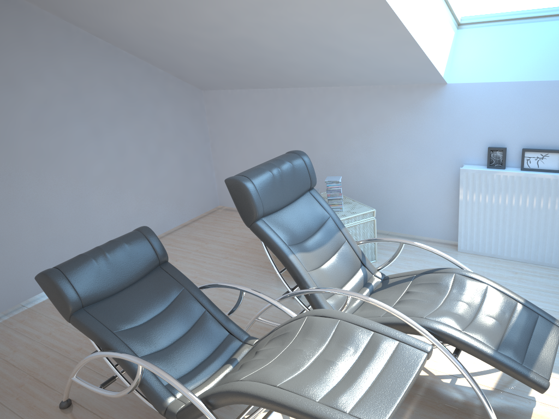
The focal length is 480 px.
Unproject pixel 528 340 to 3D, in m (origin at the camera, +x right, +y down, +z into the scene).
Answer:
(1.32, 0.70, 2.57)

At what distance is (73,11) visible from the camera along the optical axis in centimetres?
406

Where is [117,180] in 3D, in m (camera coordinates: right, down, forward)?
(-1.66, -0.30, 4.95)

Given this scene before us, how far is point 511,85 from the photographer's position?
386 cm

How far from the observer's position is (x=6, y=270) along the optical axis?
4147 mm

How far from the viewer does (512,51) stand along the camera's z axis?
3.89 meters

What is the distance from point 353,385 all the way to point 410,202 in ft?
9.96

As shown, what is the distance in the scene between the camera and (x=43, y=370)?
3.39 meters

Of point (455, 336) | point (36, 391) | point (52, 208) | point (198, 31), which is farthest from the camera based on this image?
point (52, 208)

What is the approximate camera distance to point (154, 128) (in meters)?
5.26

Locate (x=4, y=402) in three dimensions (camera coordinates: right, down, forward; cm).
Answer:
(-176, 124, 310)

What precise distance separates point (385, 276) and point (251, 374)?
1531 mm

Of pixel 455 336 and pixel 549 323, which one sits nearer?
pixel 455 336

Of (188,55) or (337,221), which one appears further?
(188,55)

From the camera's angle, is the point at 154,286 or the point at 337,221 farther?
the point at 337,221

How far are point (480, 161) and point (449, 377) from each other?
2.05 m

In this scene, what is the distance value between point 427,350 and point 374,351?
0.75 ft

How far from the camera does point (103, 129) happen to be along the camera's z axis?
475 cm

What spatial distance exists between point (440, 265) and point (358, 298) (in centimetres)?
188

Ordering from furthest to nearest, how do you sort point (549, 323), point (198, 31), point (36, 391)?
point (198, 31), point (36, 391), point (549, 323)

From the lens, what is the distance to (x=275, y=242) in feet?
9.63

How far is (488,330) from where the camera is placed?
2556mm

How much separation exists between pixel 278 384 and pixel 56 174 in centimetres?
334
